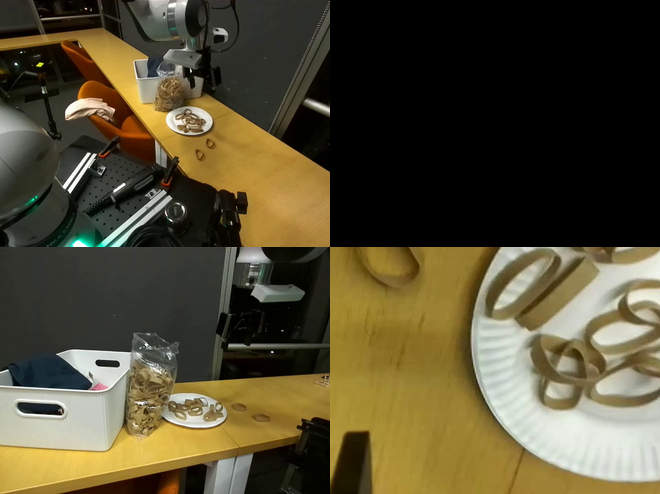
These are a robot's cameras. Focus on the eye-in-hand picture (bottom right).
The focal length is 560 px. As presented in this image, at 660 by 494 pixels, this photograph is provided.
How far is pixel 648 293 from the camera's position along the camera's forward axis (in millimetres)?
378

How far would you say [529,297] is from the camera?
0.37 m

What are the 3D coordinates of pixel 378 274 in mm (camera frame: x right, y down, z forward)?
(-78, -64, 369)

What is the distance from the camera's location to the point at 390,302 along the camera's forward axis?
1.253 feet

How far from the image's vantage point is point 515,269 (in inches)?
14.15

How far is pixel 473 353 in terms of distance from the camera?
0.39m

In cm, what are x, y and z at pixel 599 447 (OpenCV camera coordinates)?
(7.8, 5.8, 43.2)

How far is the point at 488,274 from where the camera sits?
0.36 meters

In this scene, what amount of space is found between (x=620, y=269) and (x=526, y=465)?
169 mm

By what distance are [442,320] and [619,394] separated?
0.14m

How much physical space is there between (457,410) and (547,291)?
0.382 feet

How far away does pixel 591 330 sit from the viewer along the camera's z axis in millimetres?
385

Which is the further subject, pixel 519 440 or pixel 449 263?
pixel 519 440

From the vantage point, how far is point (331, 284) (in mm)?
374

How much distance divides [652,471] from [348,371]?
0.797 ft

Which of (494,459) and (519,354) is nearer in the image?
(519,354)

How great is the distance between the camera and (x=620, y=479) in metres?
0.44

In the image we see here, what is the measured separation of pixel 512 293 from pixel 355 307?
0.11 m

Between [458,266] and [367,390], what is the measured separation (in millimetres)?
120

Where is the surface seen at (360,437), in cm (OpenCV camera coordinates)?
(-3.8, 1.9, 15.6)

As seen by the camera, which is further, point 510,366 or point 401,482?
point 401,482
